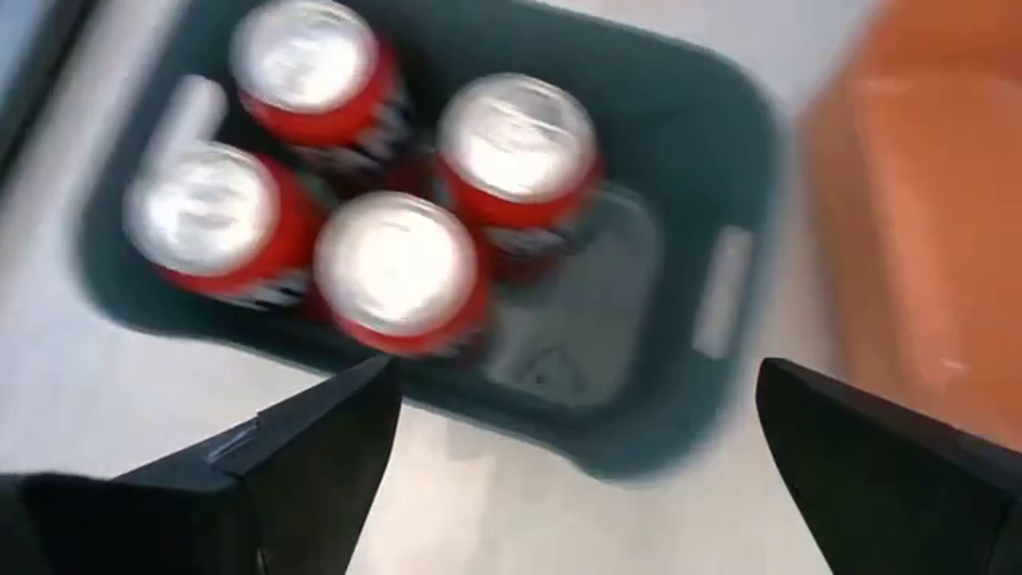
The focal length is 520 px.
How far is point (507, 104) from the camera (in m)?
0.213
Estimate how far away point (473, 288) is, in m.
0.207
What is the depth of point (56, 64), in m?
0.356
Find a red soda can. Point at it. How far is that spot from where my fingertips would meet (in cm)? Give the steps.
Where the fingertips would meet: at (563, 382), depth ≈ 11.0 cm
Red soda can: at (516, 146), depth ≈ 20.9 cm
Ahead = object depth - fingertip depth = 20.9 - 11.0 = 9.9 cm
Right of the fingertips ≈ -1.0 cm
Down from the fingertips ≈ -7.8 cm
Straight-line distance = sqrt(ahead^2 + right^2 + down^2) = sqrt(9.9^2 + (-1.0)^2 + (-7.8)^2) = 12.6 cm
